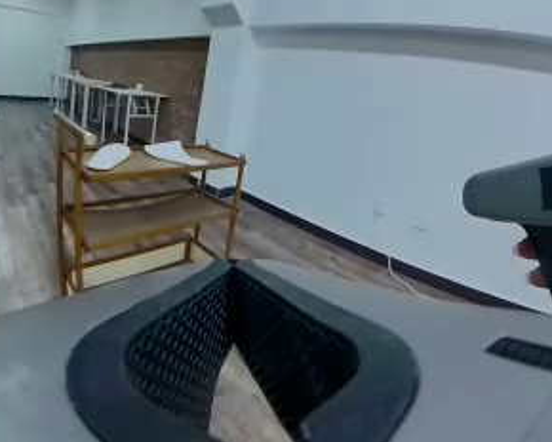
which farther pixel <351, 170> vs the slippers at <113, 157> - pixel <351, 170>
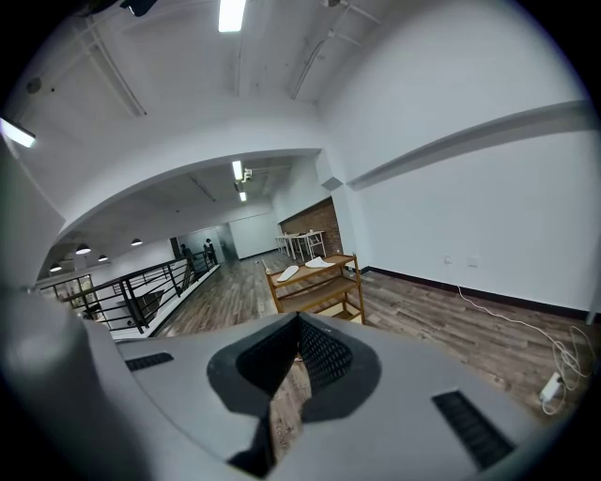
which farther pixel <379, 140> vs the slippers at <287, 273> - pixel <379, 140>
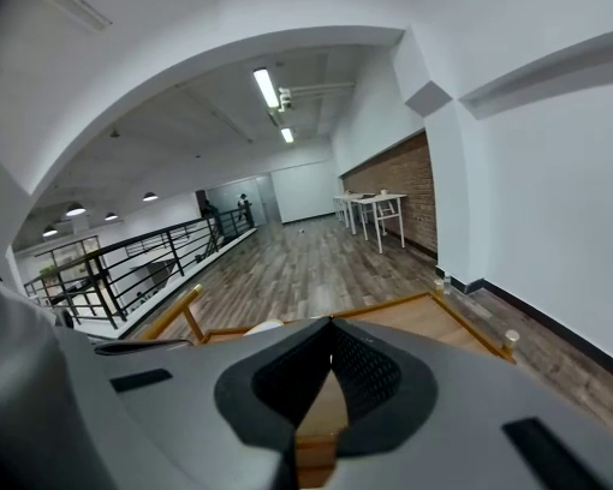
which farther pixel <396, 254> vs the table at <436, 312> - pixel <396, 254>
